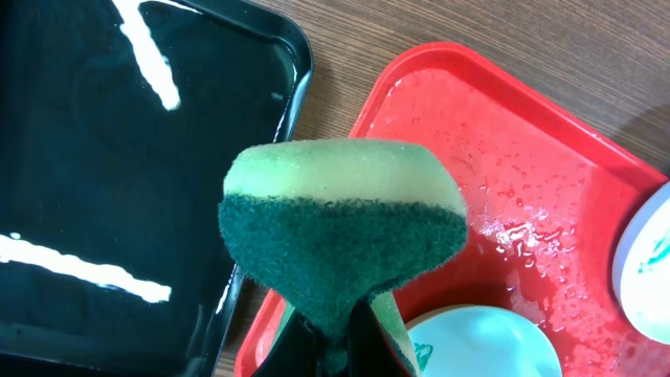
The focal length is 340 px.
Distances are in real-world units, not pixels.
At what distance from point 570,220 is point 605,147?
0.201 ft

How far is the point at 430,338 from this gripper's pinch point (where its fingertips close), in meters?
0.206

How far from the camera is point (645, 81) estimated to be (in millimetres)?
256

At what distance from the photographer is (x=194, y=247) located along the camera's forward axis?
235 millimetres

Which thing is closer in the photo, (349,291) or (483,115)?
(349,291)

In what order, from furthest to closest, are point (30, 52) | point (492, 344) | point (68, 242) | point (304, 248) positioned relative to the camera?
point (492, 344)
point (68, 242)
point (30, 52)
point (304, 248)

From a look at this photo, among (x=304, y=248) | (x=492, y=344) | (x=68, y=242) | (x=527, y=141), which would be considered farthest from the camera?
(x=492, y=344)

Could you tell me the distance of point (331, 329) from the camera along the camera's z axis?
7.4 cm

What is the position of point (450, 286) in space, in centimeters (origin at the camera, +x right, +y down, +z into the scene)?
(9.1, 7.7, 26.9)

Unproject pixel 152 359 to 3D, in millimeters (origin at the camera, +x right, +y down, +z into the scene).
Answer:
(-136, 126, 250)

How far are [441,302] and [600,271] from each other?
0.143 metres

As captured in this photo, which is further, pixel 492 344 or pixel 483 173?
pixel 492 344

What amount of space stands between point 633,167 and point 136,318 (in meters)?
0.392

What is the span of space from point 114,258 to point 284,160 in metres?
0.216

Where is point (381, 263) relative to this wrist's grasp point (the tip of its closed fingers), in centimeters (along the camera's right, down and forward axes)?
(1.1, -1.8, -2.3)

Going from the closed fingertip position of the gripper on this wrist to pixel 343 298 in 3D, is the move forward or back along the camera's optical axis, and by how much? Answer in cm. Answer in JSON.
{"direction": "back", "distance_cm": 2.3}

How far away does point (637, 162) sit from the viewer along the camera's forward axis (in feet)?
0.859

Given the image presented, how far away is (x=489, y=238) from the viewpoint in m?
0.264

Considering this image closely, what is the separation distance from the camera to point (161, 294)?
0.786ft

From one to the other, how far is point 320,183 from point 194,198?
0.600ft

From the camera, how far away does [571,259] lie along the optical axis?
0.279m

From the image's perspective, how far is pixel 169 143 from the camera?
0.218m

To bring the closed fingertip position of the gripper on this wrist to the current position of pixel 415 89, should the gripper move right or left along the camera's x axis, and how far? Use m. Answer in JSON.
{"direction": "right", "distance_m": 0.055}

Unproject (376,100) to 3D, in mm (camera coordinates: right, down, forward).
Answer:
(27, -59, 226)

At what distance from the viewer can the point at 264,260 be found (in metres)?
0.072

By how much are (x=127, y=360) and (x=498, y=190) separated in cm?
30.4

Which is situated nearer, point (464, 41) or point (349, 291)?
point (349, 291)
